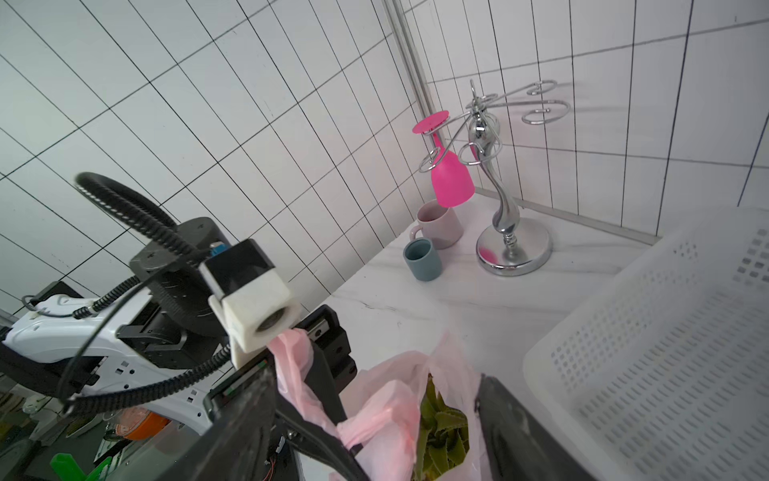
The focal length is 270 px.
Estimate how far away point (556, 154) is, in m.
0.546
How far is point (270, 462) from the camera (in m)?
0.514
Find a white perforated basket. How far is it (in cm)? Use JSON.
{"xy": [647, 374], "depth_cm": 34.9}
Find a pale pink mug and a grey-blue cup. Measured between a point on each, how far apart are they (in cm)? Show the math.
Pale pink mug: pixel (439, 226), depth ≈ 65.8 cm
Grey-blue cup: pixel (420, 254), depth ≈ 65.7 cm
Difference in the image plane ≈ 7.9 cm
Depth difference = 65.8 - 65.7 = 0.1 cm
Total distance = sqrt(difference in the image plane^2 + depth difference^2) = sqrt(7.9^2 + 0.1^2) = 7.9 cm
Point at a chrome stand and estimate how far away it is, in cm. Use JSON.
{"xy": [514, 246], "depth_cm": 57.1}
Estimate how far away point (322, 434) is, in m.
0.155
